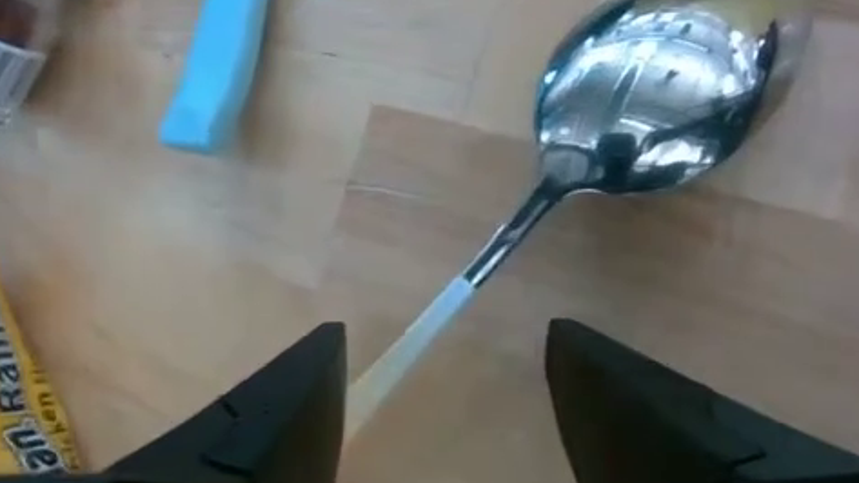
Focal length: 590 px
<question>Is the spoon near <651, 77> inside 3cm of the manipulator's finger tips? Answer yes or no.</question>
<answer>no</answer>
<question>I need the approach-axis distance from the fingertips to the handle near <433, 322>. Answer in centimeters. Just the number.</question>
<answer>1.0</answer>
